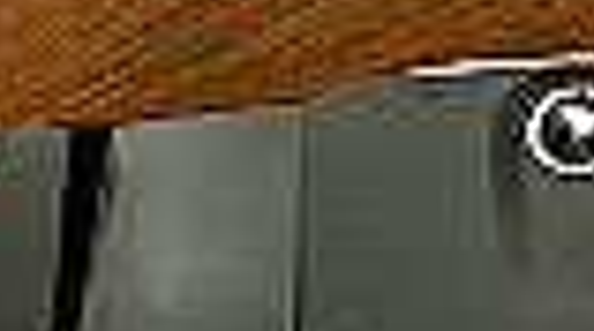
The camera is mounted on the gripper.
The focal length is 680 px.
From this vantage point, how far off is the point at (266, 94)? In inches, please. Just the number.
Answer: 29.1
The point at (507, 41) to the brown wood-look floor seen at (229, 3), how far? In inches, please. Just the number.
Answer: 12.3
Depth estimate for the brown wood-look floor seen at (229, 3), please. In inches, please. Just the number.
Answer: 30.5
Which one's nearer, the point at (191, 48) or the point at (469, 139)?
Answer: point at (469, 139)
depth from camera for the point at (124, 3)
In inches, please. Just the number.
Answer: 32.1
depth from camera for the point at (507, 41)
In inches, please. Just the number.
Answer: 24.0
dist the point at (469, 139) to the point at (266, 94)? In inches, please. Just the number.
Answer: 13.5
